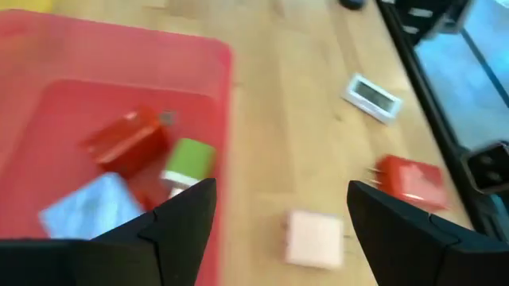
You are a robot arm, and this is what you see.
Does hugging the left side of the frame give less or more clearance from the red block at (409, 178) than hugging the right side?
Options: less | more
more
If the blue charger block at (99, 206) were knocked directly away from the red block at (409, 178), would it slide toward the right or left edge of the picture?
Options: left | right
left
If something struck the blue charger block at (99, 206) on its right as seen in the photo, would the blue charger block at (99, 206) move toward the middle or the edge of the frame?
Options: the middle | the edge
the edge
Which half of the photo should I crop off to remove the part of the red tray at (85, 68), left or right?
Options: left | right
left
